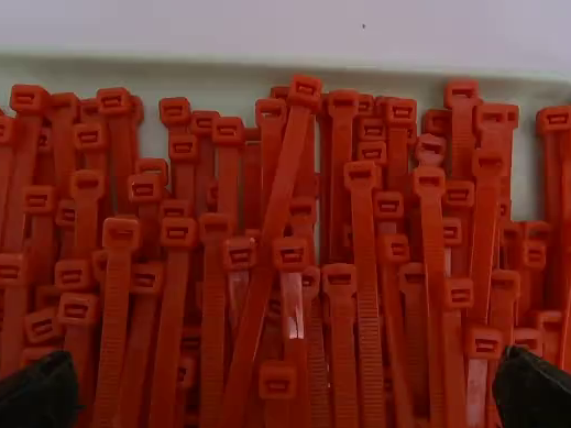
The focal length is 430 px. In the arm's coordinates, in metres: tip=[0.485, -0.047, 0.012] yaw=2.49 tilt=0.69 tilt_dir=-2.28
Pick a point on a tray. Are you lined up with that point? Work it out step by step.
Tray: pixel (255, 70)
Going straight down, the gripper lands at: (285, 365)
Offset right in the image ≈ -0.009 m
Offset up in the image ≈ 0.089 m
Image right, in the arm's axes = (cos(yaw), sin(yaw)) = (cos(2.49), sin(2.49)) = (-0.795, 0.606)
Image up, in the arm's axes = (-sin(yaw), cos(yaw)) = (-0.606, -0.795)
Move = offset right · image right + offset up · image up = -0.009 · (-0.795, 0.606) + 0.089 · (-0.606, -0.795) = (-0.047, -0.076) m
New position = tip + move = (0.485, -0.047) + (-0.047, -0.076) = (0.438, -0.123) m
Length of the move = √((-0.047)² + (-0.076)²) = 0.089 m
Lined up (within 0.02 m)? 0.089 ≥ 0.02, so no
